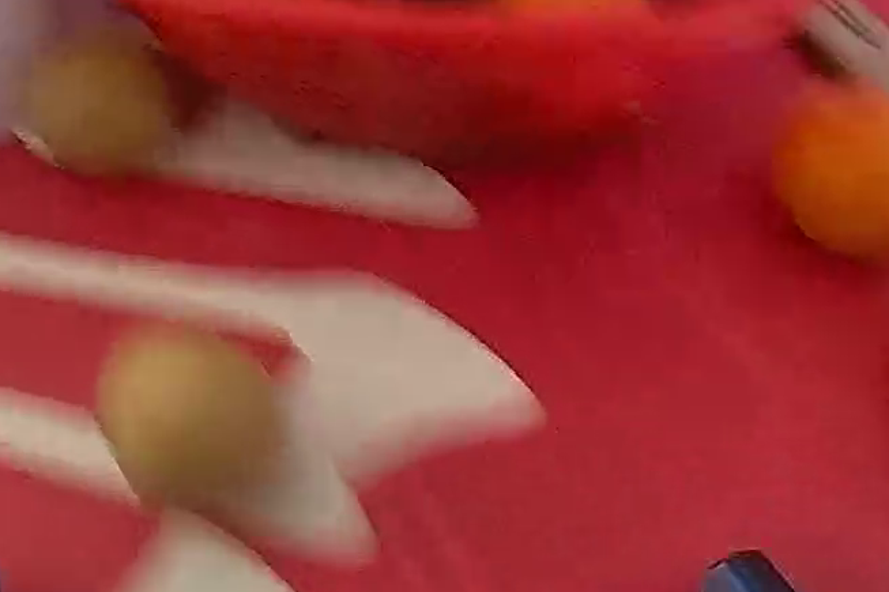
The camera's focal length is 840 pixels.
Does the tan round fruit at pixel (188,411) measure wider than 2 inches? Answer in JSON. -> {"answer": false}
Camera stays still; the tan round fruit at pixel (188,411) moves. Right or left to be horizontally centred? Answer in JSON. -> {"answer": "right"}
